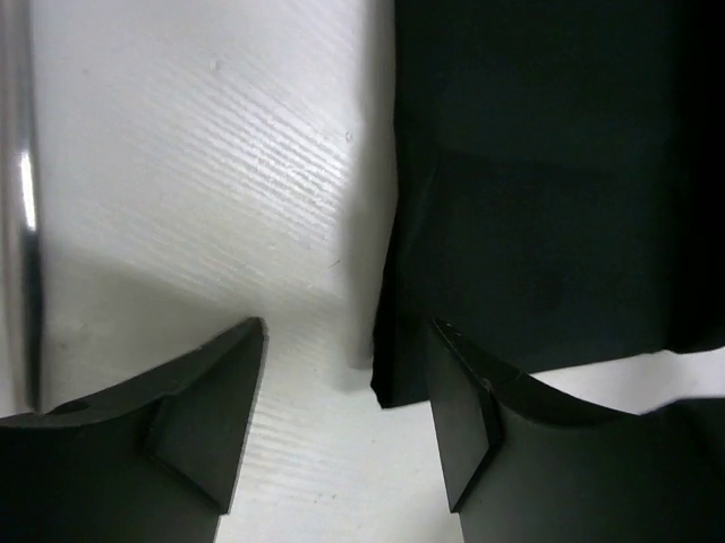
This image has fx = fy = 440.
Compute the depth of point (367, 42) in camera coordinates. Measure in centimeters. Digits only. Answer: 14.9
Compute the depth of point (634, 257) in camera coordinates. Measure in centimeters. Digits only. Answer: 24.7
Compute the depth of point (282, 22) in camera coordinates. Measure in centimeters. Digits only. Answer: 13.3
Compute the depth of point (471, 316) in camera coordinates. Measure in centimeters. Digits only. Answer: 19.7
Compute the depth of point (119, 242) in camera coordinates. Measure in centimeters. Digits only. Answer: 12.4
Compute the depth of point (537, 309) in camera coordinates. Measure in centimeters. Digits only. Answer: 21.7
